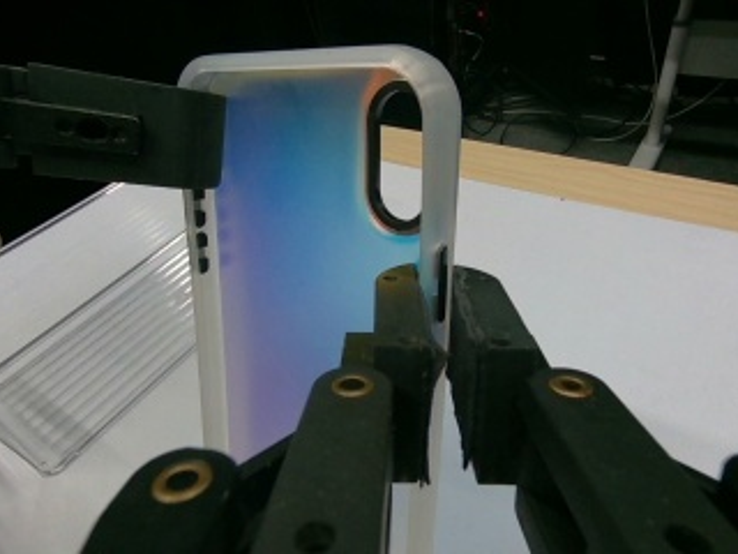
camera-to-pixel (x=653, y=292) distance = 29.5 cm
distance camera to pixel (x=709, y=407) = 23.6 cm
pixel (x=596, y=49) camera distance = 170.9 cm
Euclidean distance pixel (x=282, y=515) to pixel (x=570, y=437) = 3.5 cm
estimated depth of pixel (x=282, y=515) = 5.0 cm
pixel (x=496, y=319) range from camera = 8.5 cm
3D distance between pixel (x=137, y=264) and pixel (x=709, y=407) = 37.9 cm
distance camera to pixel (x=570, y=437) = 5.9 cm
